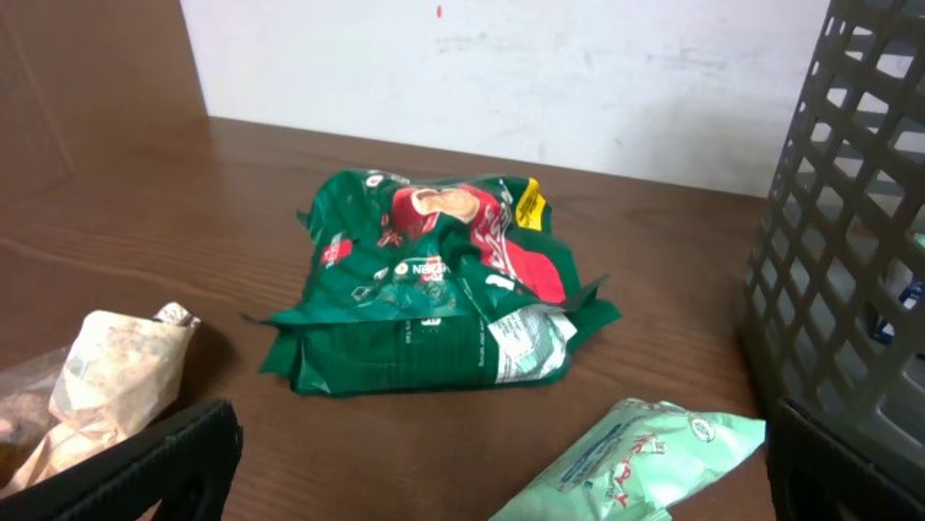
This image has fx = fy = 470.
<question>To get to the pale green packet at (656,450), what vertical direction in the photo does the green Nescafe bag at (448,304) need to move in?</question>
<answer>down</answer>
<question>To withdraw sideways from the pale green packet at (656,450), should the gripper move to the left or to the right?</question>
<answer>left</answer>
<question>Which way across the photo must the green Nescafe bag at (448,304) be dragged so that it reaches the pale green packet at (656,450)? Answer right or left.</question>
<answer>right</answer>
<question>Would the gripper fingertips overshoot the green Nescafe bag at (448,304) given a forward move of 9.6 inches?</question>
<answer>yep</answer>
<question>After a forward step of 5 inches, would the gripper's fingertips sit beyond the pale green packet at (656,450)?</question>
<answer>yep</answer>
